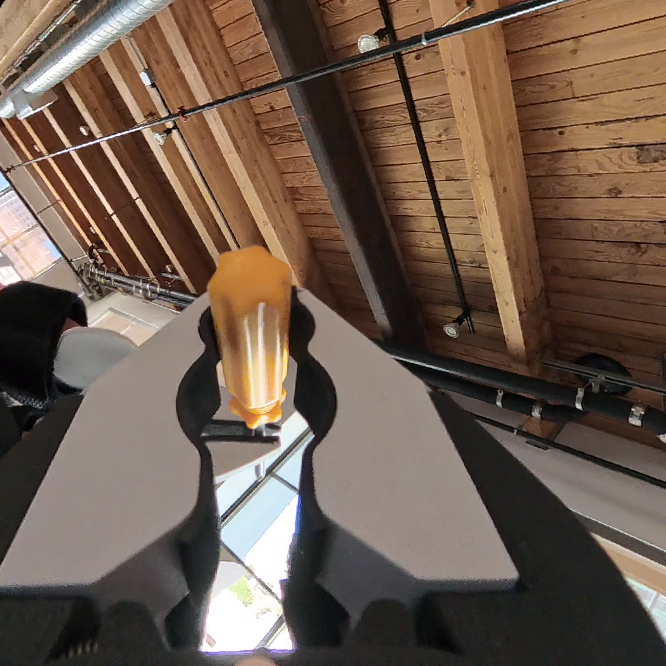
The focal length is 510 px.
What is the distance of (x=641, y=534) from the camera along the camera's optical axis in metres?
3.273

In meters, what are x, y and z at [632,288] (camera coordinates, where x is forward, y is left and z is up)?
(3.016, -1.574, 0.236)

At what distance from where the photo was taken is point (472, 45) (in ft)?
7.920

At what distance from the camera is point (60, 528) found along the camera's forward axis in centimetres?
6.5

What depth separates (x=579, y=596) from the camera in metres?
0.067

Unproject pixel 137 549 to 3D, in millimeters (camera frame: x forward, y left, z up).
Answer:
(64, 26, -29)

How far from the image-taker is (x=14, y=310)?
5.70 inches

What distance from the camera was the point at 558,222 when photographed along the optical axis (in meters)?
3.024

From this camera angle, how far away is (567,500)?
356.3 cm

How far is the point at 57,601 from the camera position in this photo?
0.189 feet

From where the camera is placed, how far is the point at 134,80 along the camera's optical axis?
4444 mm
